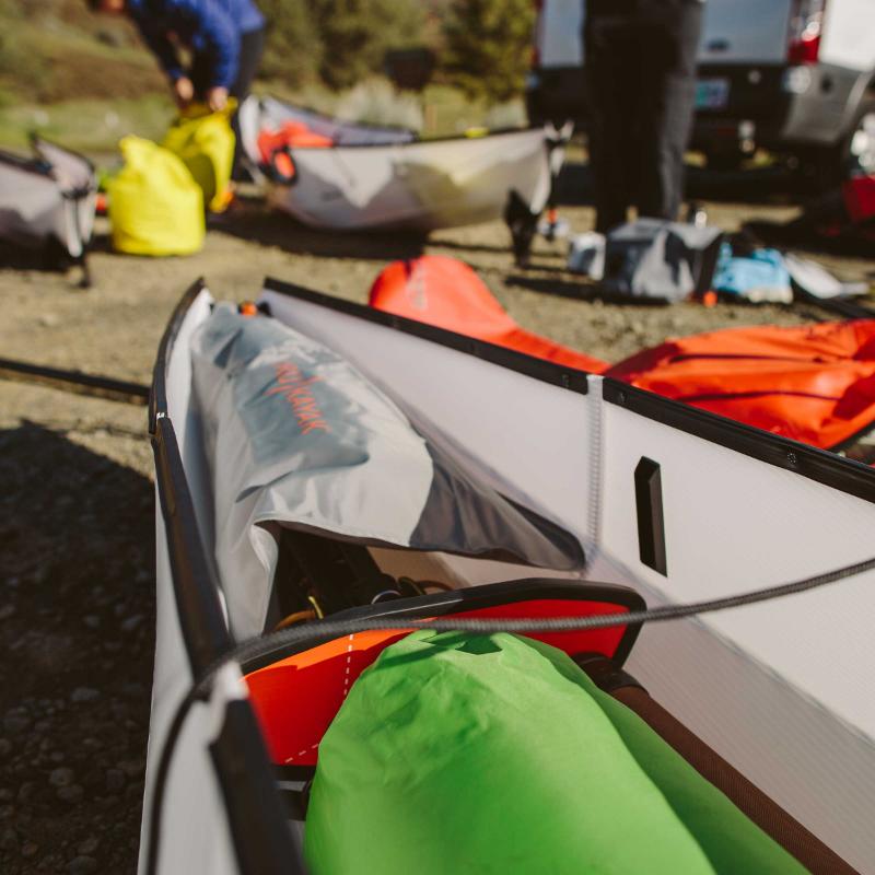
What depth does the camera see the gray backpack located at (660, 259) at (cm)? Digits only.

432.9

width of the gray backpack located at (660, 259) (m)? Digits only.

0.415

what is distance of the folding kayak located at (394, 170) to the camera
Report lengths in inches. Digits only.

190.6

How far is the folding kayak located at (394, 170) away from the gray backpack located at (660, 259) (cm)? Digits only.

119.3

